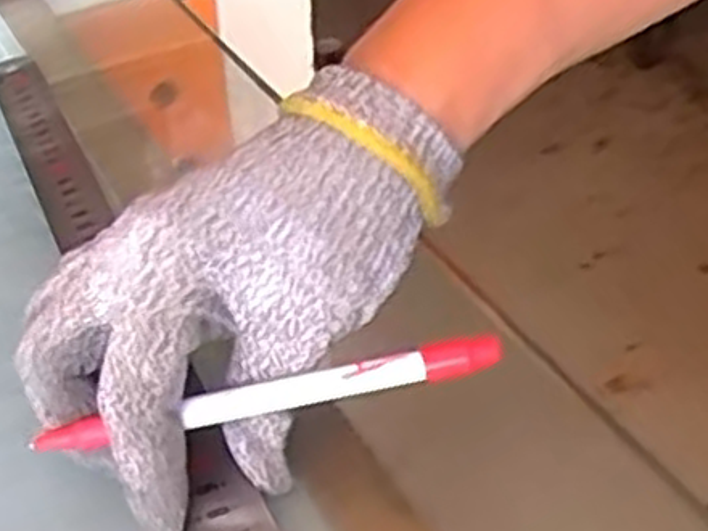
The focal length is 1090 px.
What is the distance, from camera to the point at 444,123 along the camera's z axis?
12.98 inches

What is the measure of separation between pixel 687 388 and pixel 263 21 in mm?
872

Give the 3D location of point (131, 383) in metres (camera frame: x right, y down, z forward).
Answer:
(-0.060, 0.032, 0.290)

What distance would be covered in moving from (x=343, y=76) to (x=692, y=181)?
63.34 inches

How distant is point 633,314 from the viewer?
1675 mm

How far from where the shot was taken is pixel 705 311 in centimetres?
167.4

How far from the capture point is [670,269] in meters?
1.740

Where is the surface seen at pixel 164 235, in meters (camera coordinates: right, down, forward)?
(-0.051, -0.008, 0.295)

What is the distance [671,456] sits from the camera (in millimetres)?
1444

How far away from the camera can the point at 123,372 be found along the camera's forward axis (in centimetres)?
29.1

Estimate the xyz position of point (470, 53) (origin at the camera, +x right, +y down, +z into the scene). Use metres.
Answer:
(0.033, -0.061, 0.334)

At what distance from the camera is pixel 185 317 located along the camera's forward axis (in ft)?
0.968

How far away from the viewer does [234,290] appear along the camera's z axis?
30.5cm

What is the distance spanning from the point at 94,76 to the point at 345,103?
21.24 inches

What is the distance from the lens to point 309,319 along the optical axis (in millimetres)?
312
